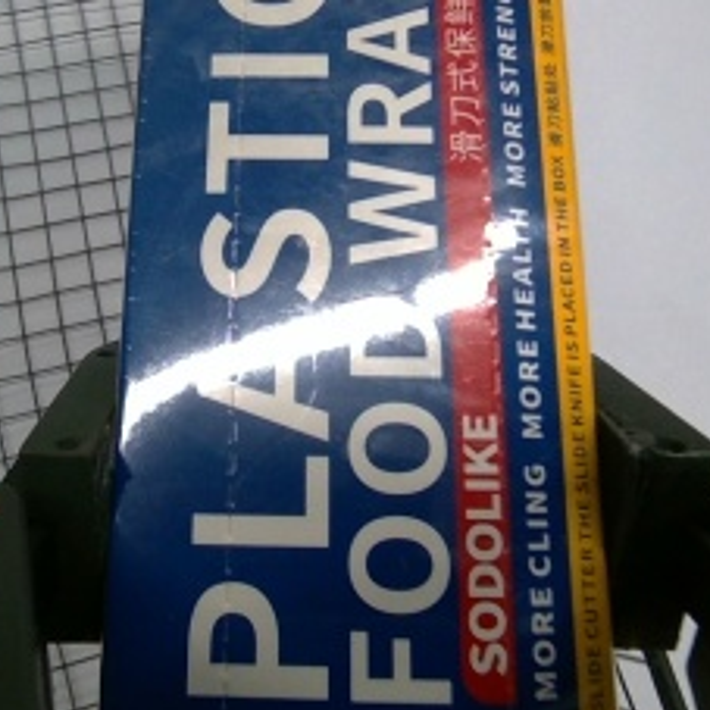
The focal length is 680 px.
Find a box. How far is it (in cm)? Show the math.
Position in the image: (361, 586)
Opposite edges: (123, 375), (589, 375)
Apparent span = 589 - 123 = 466 px
Actual span ≈ 5.4 cm
Distance from the camera = focal length * actual span / apparent span = 680 * 5.4 / 466 = 7.9 cm
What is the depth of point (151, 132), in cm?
8.5
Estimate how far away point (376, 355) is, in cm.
7.8
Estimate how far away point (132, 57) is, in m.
0.273
